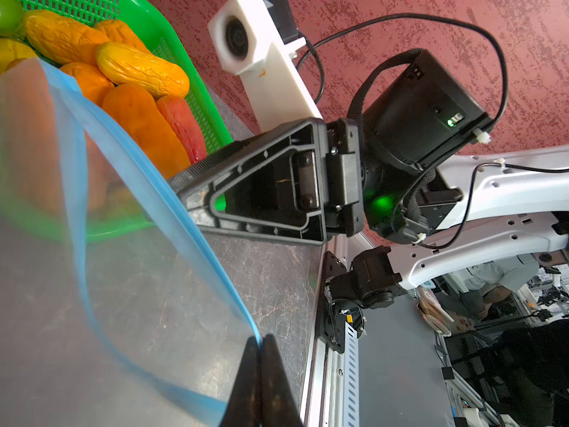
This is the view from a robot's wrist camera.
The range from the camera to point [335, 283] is 49.2 centimeters.
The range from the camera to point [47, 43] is 27.5 centimeters.
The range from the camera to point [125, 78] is 28.6 centimeters.
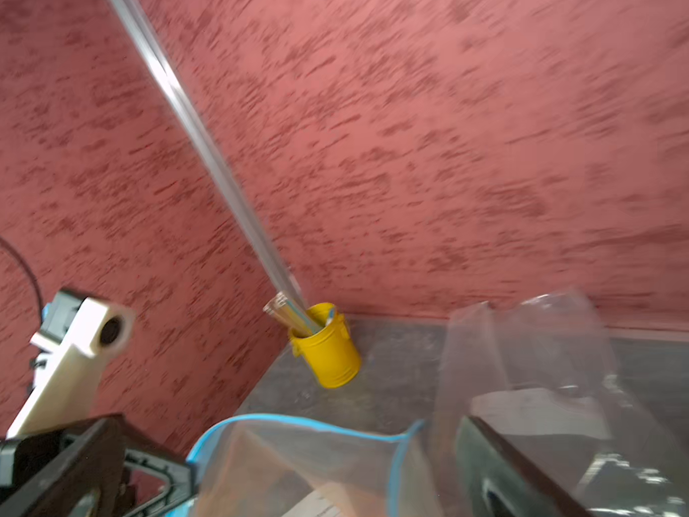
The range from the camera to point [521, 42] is 39.6 centimeters.
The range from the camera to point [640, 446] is 40.8 centimeters.
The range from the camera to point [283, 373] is 73.5 centimeters.
